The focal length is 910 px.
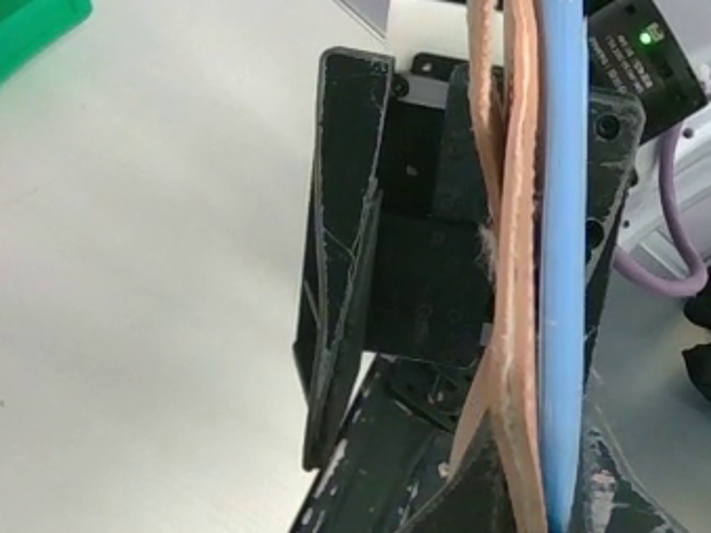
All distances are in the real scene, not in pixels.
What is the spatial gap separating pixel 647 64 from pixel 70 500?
372 mm

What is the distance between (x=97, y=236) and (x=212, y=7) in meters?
0.243

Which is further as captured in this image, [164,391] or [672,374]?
[672,374]

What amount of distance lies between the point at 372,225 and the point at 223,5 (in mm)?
533

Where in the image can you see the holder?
[504, 208]

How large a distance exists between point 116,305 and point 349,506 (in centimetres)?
18.9

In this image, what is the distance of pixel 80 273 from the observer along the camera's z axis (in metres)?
0.582

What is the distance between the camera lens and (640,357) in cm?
83.1

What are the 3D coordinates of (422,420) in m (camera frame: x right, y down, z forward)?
(0.050, 0.111, 0.657)

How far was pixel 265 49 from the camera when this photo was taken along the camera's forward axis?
76.0 cm

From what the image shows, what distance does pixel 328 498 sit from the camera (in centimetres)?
59.0

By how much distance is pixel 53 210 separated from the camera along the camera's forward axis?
1.946ft

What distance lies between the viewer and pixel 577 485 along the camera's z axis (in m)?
0.098

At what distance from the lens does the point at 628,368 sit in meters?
0.811

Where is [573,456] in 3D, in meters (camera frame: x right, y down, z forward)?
(0.026, 0.023, 0.105)

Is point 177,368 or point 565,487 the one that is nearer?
point 565,487

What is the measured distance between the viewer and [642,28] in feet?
1.109

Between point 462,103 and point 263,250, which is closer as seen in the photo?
point 462,103
